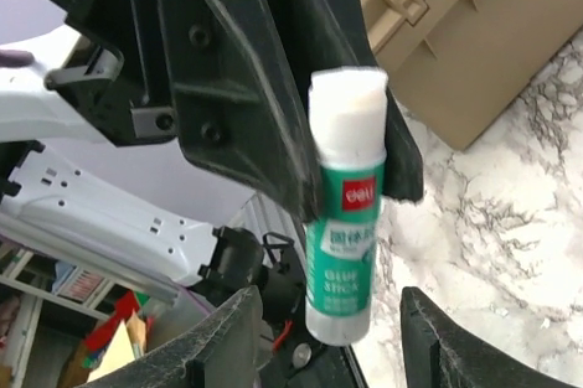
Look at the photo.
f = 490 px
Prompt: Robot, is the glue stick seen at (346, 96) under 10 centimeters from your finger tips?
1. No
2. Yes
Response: 2. Yes

